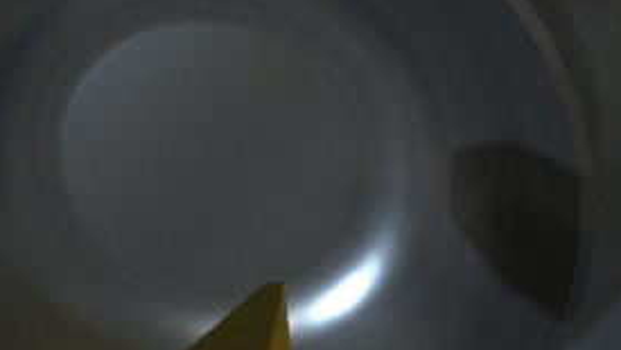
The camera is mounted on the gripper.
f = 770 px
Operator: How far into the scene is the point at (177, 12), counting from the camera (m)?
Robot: 0.183 m.
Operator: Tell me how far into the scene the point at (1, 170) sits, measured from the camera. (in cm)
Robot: 20.1 cm.
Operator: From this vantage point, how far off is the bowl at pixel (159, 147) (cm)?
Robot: 20.0 cm.
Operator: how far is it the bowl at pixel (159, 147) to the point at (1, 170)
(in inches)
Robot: 1.6 in.
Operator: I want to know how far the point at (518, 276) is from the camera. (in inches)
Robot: 7.0 in.
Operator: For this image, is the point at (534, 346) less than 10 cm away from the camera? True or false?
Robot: False.
